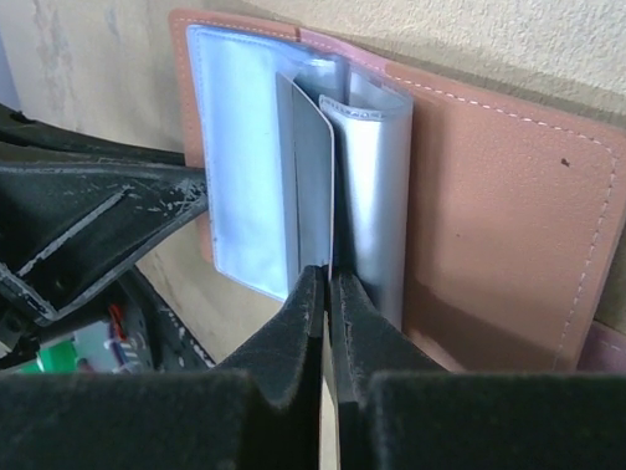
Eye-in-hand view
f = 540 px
The camera is separated from the spot at column 431, row 165 by 128 mm.
The range from the camera to the spot at column 98, row 88 is 329 mm.
The camera depth at the spot at column 451, row 346 is 145 mm.
The distance from the camera to the spot at column 348, row 333 is 94 mm.
